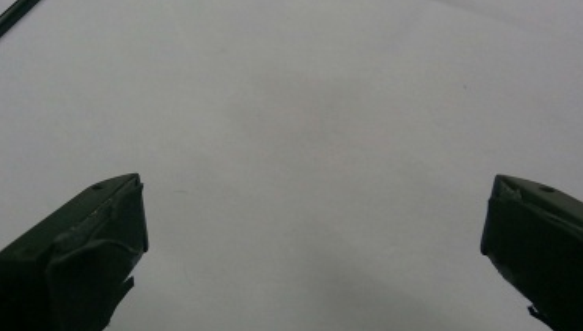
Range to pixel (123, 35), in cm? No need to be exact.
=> 22 cm
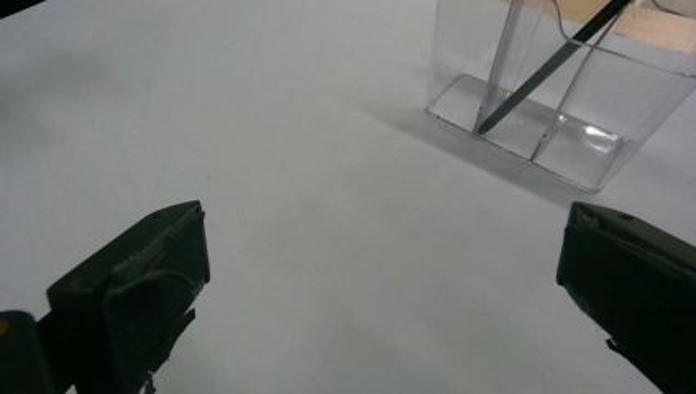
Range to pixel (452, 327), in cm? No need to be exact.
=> 18 cm
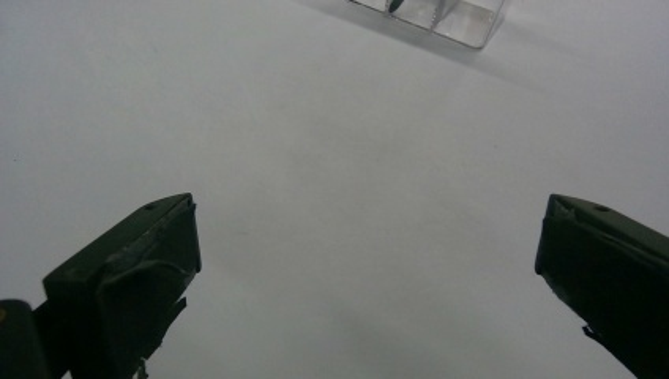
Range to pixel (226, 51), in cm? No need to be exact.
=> 27 cm
